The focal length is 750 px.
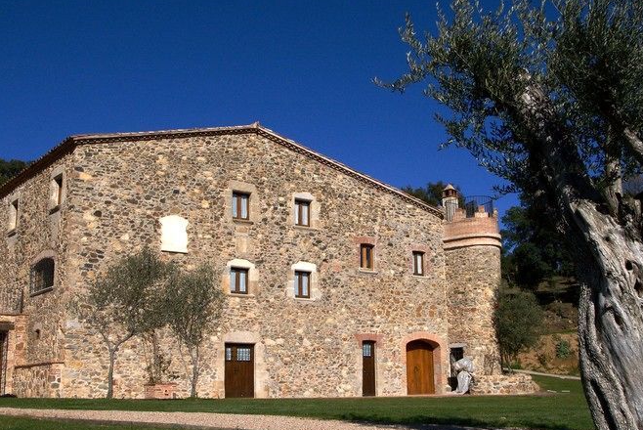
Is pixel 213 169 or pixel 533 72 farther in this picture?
pixel 213 169

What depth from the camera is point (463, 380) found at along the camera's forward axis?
1089 inches

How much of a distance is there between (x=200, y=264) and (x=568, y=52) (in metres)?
17.6

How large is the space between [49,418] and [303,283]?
1387cm

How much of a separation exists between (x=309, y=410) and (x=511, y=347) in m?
15.6

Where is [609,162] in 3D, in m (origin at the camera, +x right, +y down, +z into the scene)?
(3.45, -0.63, 8.85)

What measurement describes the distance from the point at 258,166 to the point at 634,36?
61.5 ft

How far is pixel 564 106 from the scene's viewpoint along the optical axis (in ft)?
28.6

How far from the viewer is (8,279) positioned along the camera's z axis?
2641 centimetres

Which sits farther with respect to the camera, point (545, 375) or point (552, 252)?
point (552, 252)

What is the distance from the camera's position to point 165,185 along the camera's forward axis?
24072 millimetres

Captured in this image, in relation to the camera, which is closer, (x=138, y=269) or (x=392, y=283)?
(x=138, y=269)

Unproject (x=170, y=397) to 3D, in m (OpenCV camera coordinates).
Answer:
(-4.46, 5.40, 22.23)

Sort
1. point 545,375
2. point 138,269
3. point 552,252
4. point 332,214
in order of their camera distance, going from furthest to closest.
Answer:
point 552,252 > point 545,375 > point 332,214 > point 138,269

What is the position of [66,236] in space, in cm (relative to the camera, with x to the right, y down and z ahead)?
(-750, 65, 2233)

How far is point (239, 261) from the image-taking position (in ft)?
82.2

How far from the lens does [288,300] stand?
25.8m

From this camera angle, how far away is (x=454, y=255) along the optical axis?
30.1 metres

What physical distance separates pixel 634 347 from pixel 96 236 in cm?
1807

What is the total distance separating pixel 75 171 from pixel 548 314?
32727mm

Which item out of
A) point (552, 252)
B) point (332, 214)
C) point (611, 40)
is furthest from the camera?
point (552, 252)

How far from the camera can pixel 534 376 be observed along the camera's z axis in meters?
33.3

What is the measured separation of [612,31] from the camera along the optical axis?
799 centimetres
